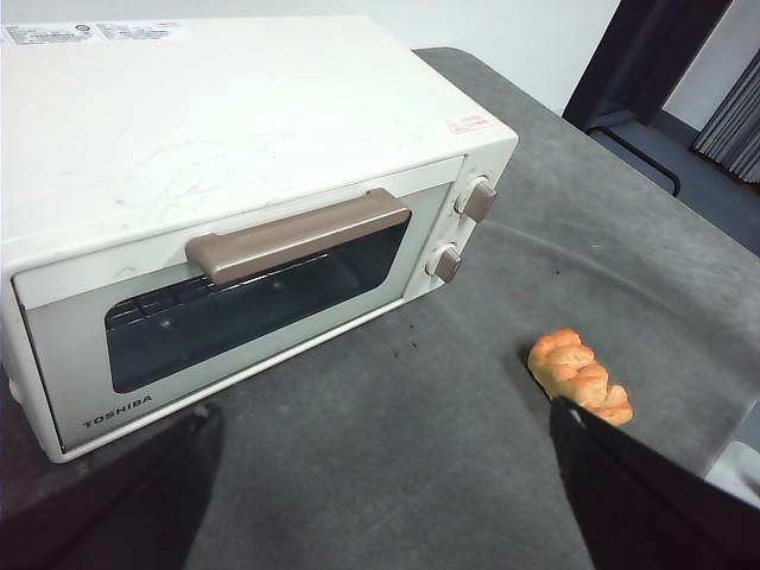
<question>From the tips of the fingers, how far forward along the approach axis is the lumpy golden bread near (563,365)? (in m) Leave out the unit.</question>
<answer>0.340</answer>
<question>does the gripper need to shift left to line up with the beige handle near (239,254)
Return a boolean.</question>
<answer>True</answer>
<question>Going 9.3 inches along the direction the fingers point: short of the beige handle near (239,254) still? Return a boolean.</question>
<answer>False</answer>
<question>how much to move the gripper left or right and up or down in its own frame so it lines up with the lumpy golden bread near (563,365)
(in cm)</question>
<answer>16.1 right, then 17.5 down</answer>
